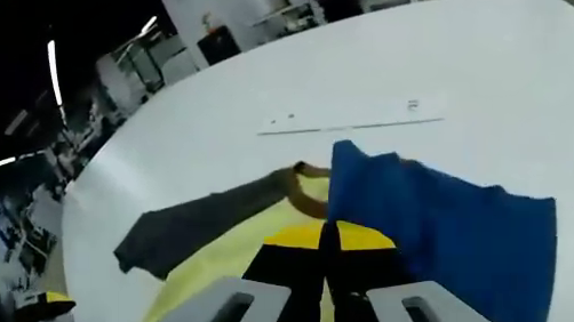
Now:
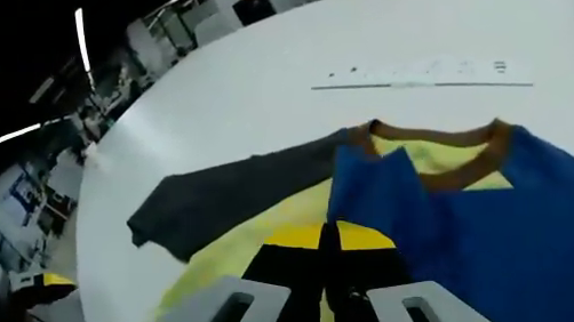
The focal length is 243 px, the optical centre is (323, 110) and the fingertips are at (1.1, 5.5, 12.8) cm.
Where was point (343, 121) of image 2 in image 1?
[279, 163]
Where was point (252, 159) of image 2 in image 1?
[211, 196]
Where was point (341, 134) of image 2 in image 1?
[273, 175]
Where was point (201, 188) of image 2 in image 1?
[173, 222]
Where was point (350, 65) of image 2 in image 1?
[290, 111]
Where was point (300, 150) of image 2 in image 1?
[248, 186]
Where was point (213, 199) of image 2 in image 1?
[182, 230]
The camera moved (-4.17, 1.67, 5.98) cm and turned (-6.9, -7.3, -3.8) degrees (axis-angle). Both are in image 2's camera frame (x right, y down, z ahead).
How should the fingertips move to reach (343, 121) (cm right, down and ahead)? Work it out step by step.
Match in image 1: (279, 163)
Lens distortion: small
Without the rotation = (279, 163) rotated by (6.9, 7.3, 3.8) degrees = (309, 130)
Disparity in x = 309 − 343 = -34 px
Pixels from centre = 309 − 323 = -14 px
Depth = (focal length × move right − pixels from centre × move ahead) ÷ disparity = (243 × (-4.17) − (-14) × 5.98) ÷ (-34) = (-1013.31 − (-83.72)) ÷ (-34) = -929.59 ÷ (-34) = 27.3 cm
Right of the camera = (x − centre x) × depth ÷ focal length = (343 − 323) × 27.3 ÷ 243 = 2.2 cm
Down from the camera = (y − centre y) × depth ÷ focal length = (121 − 110) × 27.3 ÷ 243 = 1.2 cm
From the fingertips = (right, down, depth) − fingertips = (2.2, 1.2, 27.3) − (1.1, 5.5, 12.8) = (1.1, -4.3, 14.5) cm
Between the fingers? no
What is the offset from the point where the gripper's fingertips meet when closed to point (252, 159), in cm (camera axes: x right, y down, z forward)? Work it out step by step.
Match in image 1: (211, 196)
Lens distortion: too large to triangulate
Depth by eye ≈ 27.4 cm
Right of the camera ≈ -8.4 cm
Down from the camera ≈ 5.7 cm
From the fingertips = (right, down, depth) − fingertips = (-8.4, 5.7, 27.4) − (1.1, 5.5, 12.8) = (-9.5, 0.2, 14.6) cm
Between the fingers? no
